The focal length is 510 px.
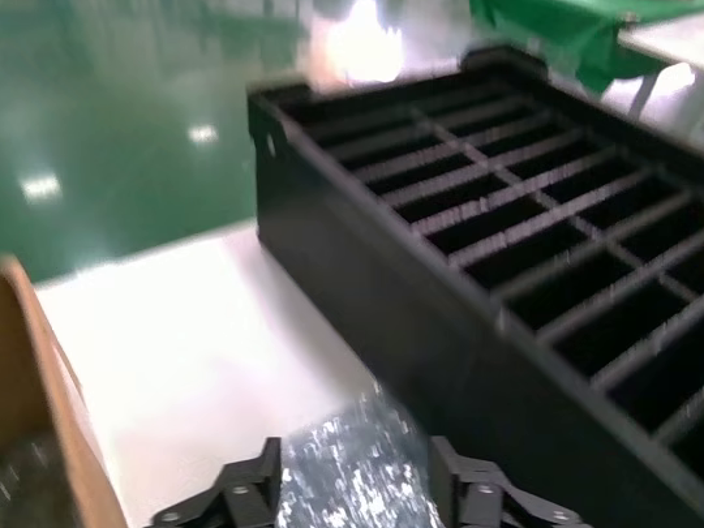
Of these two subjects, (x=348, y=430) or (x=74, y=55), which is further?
(x=74, y=55)

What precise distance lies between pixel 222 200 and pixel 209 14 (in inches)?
81.53

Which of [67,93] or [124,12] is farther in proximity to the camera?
[124,12]

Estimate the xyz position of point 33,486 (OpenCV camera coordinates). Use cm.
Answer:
(-19.6, 13.7, 30.7)

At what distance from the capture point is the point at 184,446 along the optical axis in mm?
362

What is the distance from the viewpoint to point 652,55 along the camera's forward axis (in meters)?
1.265

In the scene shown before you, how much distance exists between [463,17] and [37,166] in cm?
308.8

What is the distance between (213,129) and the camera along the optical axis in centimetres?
235.6

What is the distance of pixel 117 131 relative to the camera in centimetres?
226.4

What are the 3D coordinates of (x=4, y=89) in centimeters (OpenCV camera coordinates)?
(-169.1, -85.1, 242.8)

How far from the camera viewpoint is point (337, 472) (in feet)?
1.191

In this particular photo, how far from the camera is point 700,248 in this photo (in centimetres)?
40.0

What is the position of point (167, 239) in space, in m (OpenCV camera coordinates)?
(-0.649, -0.087, 1.786)

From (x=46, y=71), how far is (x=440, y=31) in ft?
8.091

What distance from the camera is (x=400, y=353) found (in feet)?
1.240

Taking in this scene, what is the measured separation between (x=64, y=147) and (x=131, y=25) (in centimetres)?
145.5

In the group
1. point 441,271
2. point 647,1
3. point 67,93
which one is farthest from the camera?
point 67,93

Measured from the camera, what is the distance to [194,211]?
75.13 inches

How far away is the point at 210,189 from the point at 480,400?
73.26 inches

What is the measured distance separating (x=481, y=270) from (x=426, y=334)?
0.212 feet

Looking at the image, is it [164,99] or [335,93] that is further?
[164,99]

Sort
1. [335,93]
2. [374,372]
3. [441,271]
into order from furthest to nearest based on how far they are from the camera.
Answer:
1. [335,93]
2. [374,372]
3. [441,271]

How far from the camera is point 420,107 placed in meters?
0.513
